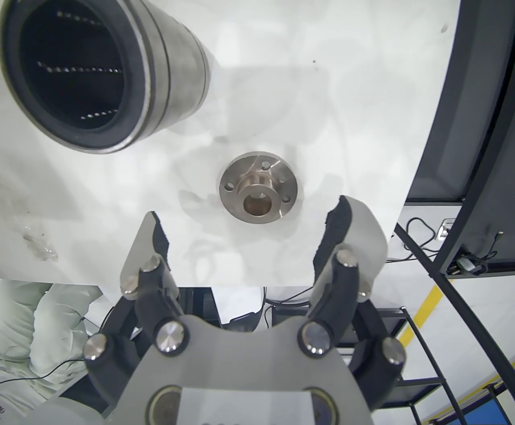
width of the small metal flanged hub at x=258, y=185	2 inches.
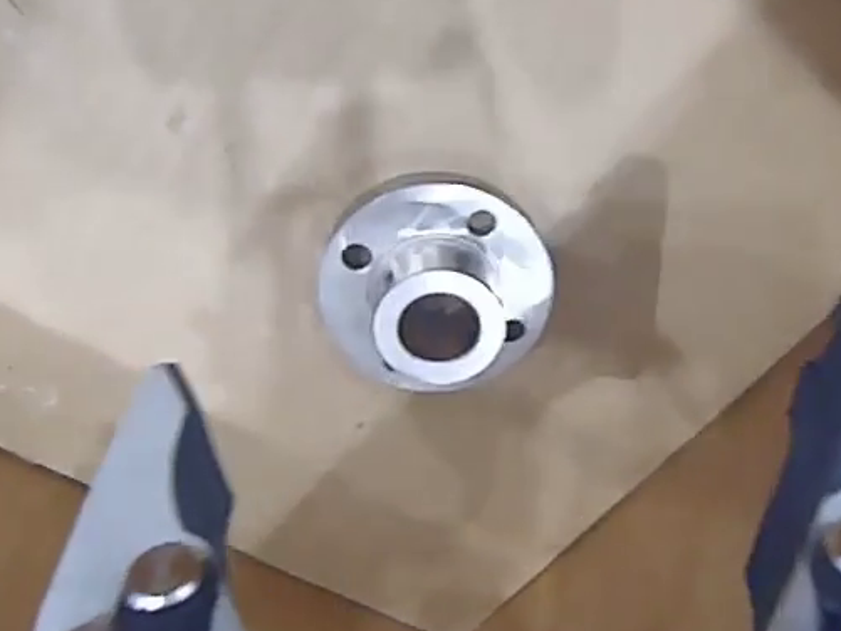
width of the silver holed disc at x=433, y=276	2 inches.
